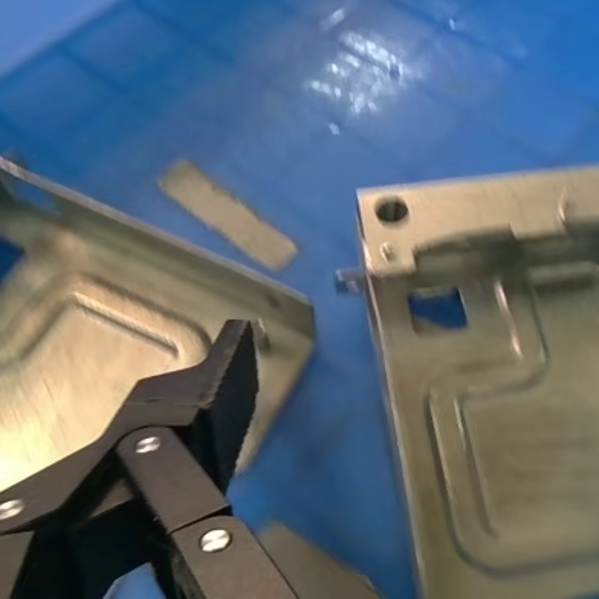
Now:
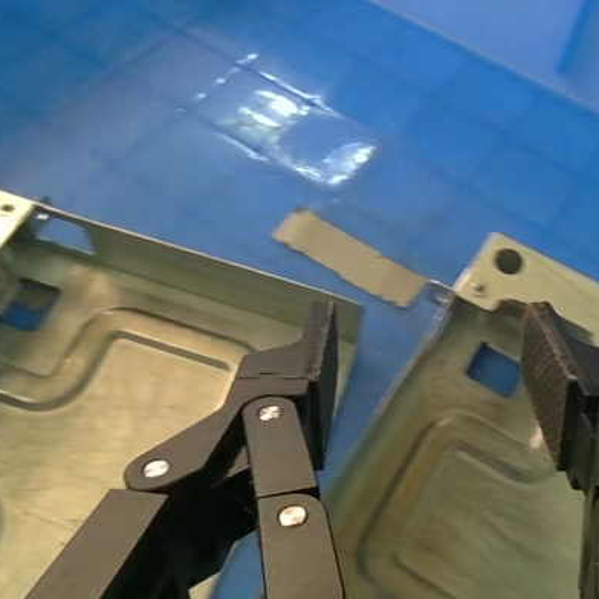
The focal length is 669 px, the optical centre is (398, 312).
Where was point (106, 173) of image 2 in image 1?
[323, 133]
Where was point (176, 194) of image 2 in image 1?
[393, 157]
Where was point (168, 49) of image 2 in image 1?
[370, 8]
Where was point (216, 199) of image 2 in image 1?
[432, 163]
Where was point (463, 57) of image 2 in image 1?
out of view
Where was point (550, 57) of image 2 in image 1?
out of view
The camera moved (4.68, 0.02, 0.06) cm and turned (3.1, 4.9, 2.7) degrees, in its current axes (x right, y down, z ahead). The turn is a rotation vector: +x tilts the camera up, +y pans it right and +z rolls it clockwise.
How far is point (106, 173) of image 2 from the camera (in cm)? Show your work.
Same point in image 1: (323, 133)
Lens distortion: small
With the camera's turn undone = (323, 133) rotated by (-3.1, -4.9, -2.7) degrees = (258, 174)
Parallax in x = 258 − 106 = 152 px
Pixels from centre = 258 − 398 = -140 px
Depth = (focal length × move right − pixels from centre × move ahead) ÷ parallax = (669 × 4.68 − (-140) × 0.06) ÷ 152 = (3130.92 − (-8.4)) ÷ 152 = 3139.32 ÷ 152 = 20.7 cm
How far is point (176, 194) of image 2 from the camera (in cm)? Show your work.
Same point in image 1: (393, 157)
Lens distortion: small
With the camera's turn undone = (393, 157) rotated by (-3.1, -4.9, -2.7) degrees = (330, 196)
Parallax in x = 330 − 176 = 154 px
Pixels from centre = 330 − 398 = -68 px
Depth = (focal length × move right − pixels from centre × move ahead) ÷ parallax = (669 × 4.68 − (-68) × 0.06) ÷ 154 = (3130.92 − (-4.08)) ÷ 154 = 3135 ÷ 154 = 20.4 cm
